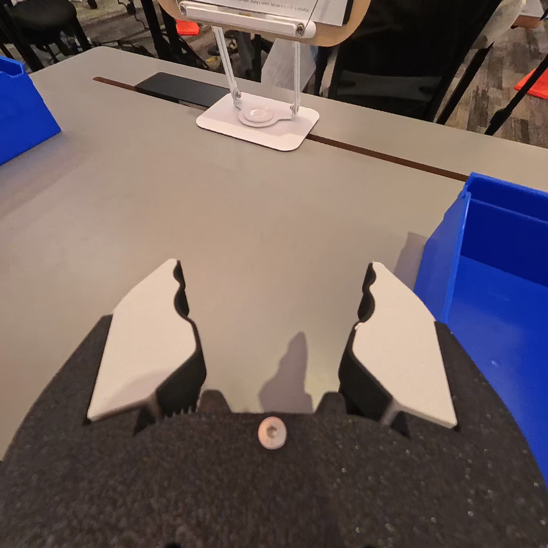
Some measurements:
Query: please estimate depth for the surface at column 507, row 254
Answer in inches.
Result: 11.2 inches
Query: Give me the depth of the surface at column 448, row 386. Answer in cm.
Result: 6.3 centimeters
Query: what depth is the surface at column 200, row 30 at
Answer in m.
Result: 2.996 meters
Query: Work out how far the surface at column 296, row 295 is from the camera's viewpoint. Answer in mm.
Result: 282 millimeters
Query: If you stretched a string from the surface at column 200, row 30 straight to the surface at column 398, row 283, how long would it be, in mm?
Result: 4414 millimeters
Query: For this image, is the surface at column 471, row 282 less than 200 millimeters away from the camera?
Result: no
